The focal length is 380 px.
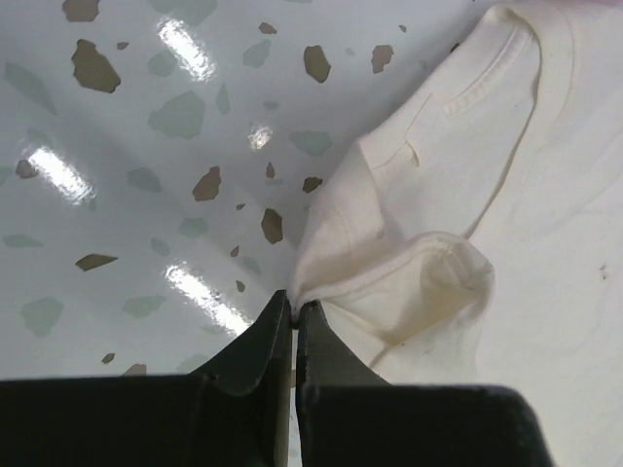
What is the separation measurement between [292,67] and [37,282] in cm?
16.8

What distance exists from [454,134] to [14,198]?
9.45 inches

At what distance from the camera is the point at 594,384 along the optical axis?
36.9 cm

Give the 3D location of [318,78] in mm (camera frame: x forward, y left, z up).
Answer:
(204, -1, 85)

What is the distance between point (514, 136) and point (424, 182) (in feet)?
0.23

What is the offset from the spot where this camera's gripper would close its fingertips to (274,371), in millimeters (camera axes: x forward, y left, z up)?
(-71, 1, -3)

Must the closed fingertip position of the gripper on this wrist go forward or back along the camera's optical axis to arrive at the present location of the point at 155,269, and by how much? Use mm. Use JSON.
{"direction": "forward", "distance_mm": 55}

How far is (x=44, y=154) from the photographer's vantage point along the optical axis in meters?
0.17

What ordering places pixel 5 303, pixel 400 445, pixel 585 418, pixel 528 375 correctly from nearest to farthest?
pixel 400 445 < pixel 5 303 < pixel 528 375 < pixel 585 418

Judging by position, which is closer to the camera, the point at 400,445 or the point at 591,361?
the point at 400,445

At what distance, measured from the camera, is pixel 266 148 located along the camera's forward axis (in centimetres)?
20.5

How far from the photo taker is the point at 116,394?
3.3 centimetres

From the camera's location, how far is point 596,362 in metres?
0.36

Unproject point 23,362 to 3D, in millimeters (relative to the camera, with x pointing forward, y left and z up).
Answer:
(193, 151, -65)

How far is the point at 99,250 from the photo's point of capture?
0.626ft

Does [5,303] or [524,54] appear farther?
[524,54]

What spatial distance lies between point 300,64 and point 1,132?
141 millimetres

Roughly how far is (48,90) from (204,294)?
0.12 m

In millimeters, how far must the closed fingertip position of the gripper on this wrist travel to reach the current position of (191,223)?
86

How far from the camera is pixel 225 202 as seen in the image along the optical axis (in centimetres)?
20.5

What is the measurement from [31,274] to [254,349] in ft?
0.52

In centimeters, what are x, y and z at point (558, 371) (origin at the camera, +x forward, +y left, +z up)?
(34.7, -22.3, -12.5)

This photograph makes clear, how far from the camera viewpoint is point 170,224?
19.9cm

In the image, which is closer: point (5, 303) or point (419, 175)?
point (5, 303)

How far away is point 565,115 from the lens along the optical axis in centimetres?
25.5

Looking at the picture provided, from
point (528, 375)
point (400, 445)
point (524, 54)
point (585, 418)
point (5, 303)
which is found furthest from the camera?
point (585, 418)

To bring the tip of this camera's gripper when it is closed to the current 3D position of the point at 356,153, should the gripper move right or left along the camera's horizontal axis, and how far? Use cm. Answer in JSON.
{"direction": "right", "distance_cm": 3.0}
